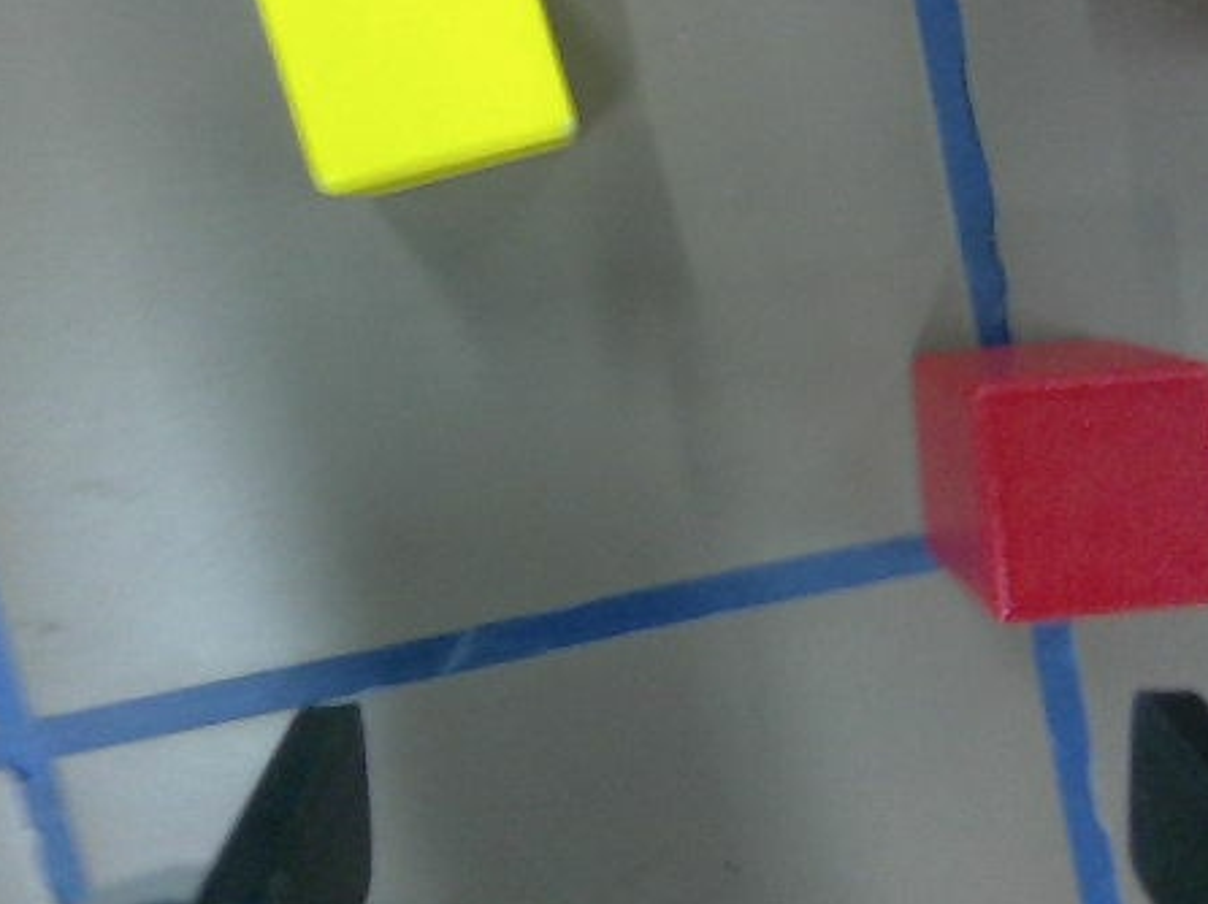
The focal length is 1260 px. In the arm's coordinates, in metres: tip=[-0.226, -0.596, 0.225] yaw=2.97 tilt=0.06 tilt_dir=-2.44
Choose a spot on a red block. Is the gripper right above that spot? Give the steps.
Red block: pixel (1076, 485)
Where the gripper would land: (672, 466)
Error right in the picture: about 0.079 m
Error up in the picture: about 0.008 m
Picture right, in the arm's axes = (cos(yaw), sin(yaw)) = (cos(2.97), sin(2.97)) = (-0.985, 0.171)
Picture up, in the arm's axes = (-sin(yaw), cos(yaw)) = (-0.171, -0.985)
Move = error right * picture right + error up * picture up = 0.079 * (-0.985, 0.171) + 0.008 * (-0.171, -0.985) = (-0.079, 0.006) m
New position = tip + move = (-0.226, -0.596) + (-0.079, 0.006) = (-0.305, -0.590) m
Length of the move = sqrt((-0.079)^2 + 0.006^2) = 0.079 m
Lined up (within 0.02 m)? 0.079 >= 0.02, so no
